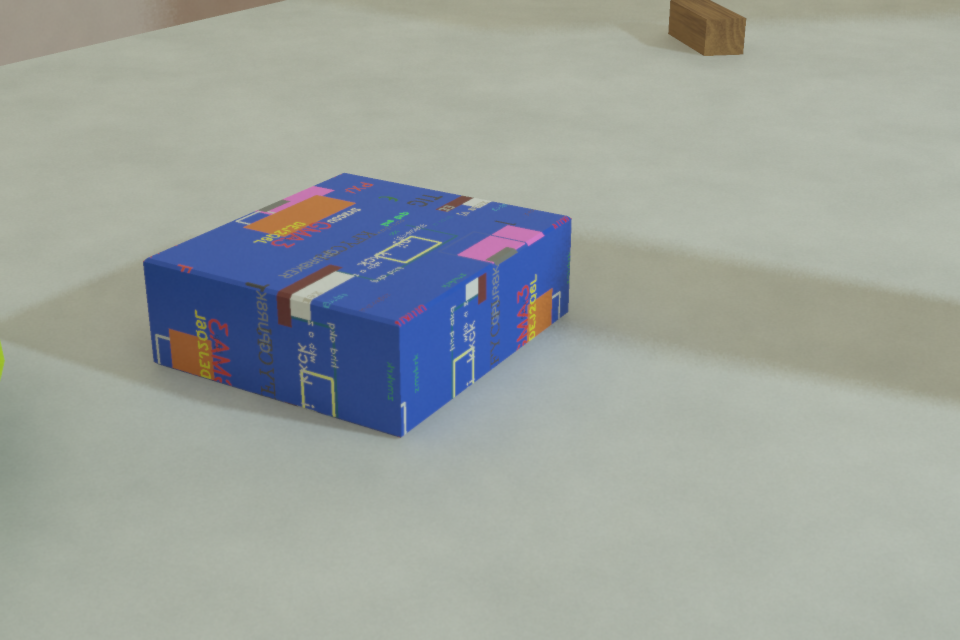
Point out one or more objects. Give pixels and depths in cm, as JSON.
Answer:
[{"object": "box", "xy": [360, 297], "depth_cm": 27.4}]

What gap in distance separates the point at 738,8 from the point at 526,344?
18.62 inches

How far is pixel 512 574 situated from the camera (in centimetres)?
22.9

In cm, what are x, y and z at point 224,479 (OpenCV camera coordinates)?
(-5.1, 3.2, 25.8)

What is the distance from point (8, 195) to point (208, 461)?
197mm

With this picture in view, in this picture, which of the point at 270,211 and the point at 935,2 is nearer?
the point at 270,211

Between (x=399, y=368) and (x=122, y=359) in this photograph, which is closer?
(x=399, y=368)

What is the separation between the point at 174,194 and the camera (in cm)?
42.2

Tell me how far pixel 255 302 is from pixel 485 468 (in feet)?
0.21

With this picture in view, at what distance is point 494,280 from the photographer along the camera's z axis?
29.4 centimetres

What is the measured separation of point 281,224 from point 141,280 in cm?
6.0

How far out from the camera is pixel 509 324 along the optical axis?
12.03 inches

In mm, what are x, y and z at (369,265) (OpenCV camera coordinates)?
(-25, -12, 291)

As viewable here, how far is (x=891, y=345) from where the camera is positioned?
1.043ft

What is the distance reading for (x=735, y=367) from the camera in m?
0.31

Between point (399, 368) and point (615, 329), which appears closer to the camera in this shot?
point (399, 368)

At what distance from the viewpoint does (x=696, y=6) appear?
641mm

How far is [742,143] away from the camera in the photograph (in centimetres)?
48.1
